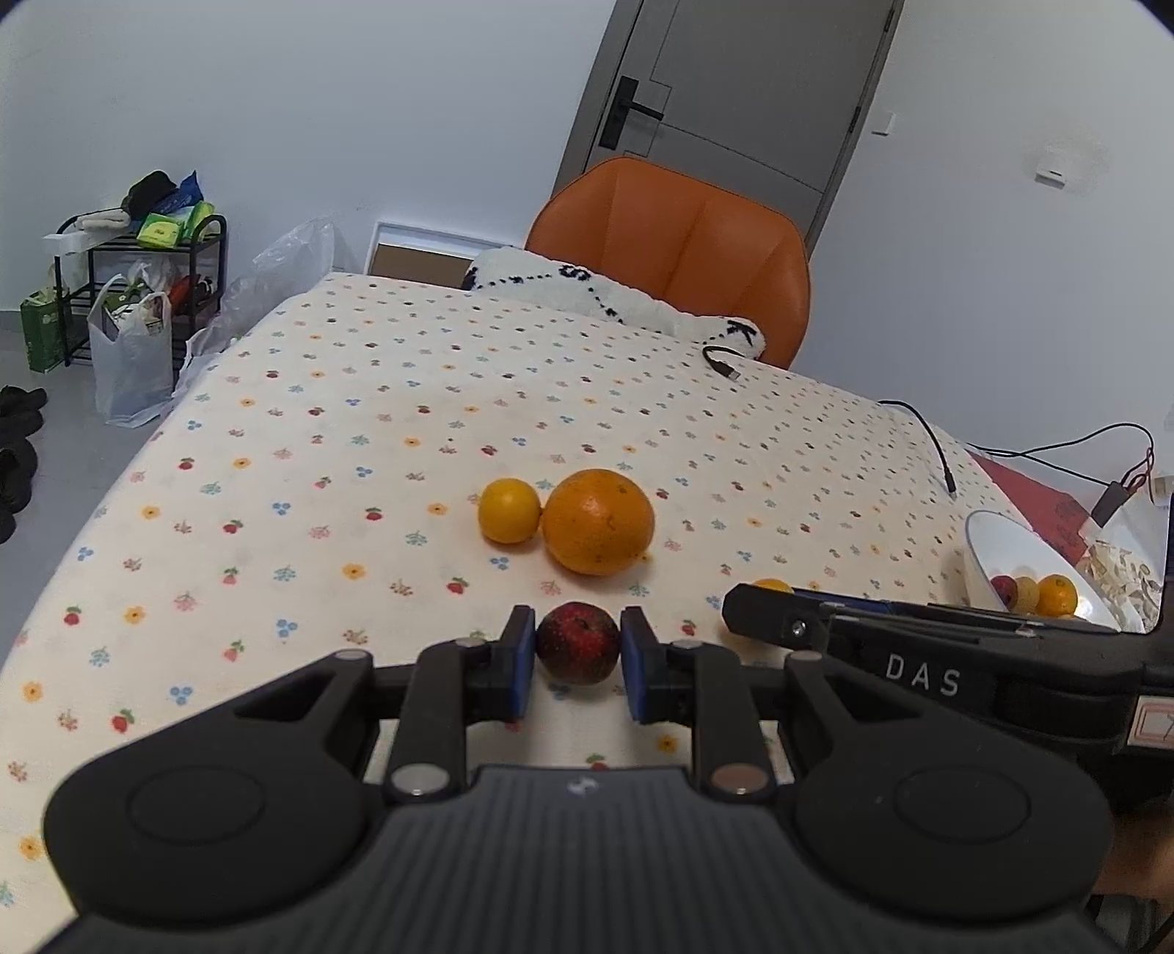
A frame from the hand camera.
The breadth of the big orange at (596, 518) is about 4.2 cm.
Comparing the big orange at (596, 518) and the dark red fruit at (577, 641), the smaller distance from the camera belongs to the dark red fruit.
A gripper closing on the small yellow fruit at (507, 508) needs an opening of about 2.4 cm.
